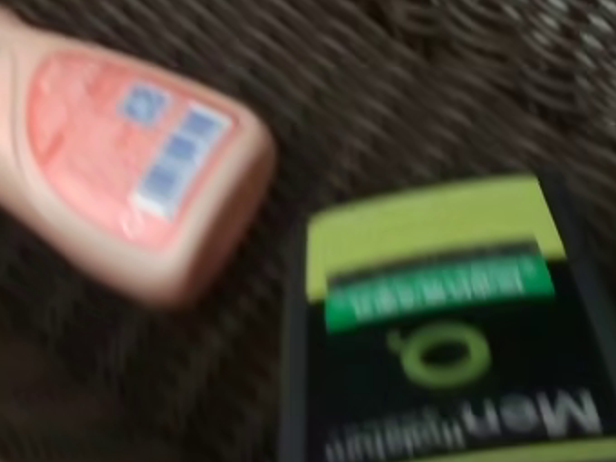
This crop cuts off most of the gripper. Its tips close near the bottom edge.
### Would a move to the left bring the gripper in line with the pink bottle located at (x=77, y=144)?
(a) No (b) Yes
(b) Yes

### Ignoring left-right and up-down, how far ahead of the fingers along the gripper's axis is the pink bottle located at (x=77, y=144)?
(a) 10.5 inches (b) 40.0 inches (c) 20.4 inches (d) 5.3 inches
(d) 5.3 inches

